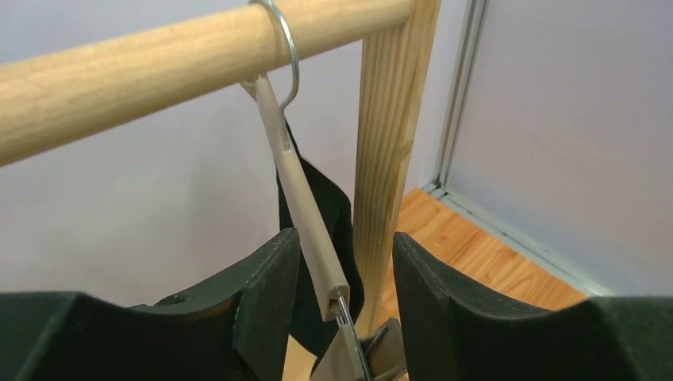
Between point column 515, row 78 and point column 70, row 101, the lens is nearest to point column 70, row 101.
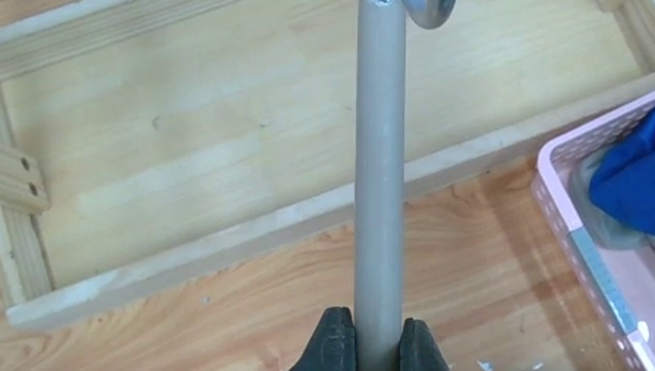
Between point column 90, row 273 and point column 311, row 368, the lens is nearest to point column 311, row 368.
